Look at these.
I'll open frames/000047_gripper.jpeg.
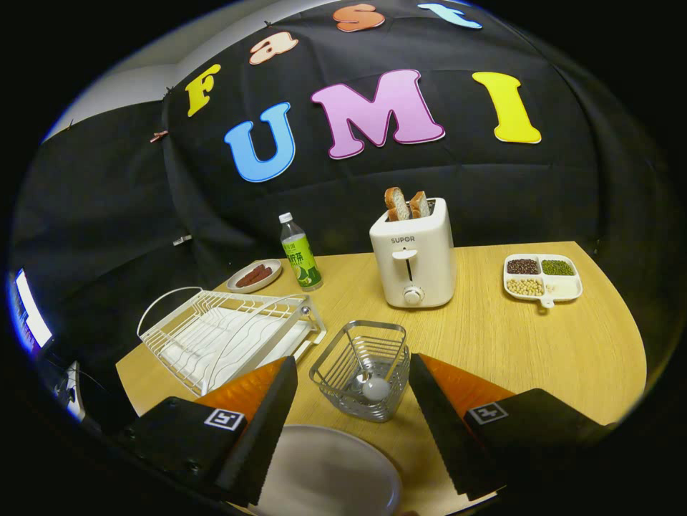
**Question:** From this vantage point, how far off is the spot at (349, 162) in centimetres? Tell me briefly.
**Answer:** 62.5 cm from the camera.

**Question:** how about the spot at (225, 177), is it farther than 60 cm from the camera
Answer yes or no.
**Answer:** Yes

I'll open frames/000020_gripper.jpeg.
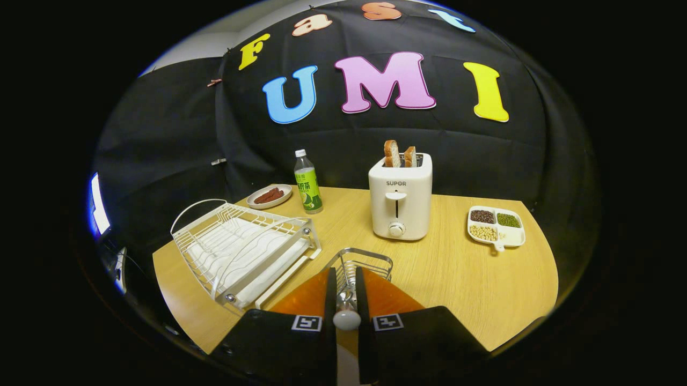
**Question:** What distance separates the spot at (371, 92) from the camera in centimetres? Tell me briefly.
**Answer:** Approximately 50.0 cm.

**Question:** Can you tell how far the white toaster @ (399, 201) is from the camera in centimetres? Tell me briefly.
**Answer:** 29.5 cm from the camera.

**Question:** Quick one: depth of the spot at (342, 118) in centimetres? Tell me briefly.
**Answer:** The spot at (342, 118) sits about 59.0 cm away.

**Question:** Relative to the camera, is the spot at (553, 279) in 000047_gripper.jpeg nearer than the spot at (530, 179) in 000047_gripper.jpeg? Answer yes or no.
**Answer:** Yes

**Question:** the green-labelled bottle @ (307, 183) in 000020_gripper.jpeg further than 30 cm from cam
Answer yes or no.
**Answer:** Yes

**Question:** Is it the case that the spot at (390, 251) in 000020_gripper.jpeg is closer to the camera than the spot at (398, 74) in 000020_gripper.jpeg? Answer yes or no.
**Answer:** Yes

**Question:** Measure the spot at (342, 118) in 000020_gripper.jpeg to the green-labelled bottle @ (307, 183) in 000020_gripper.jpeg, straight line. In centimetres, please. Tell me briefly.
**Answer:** The distance is about 33.8 cm.

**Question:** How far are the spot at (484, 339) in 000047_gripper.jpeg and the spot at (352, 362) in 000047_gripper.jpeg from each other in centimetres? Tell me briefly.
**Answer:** The distance is about 18.0 cm.

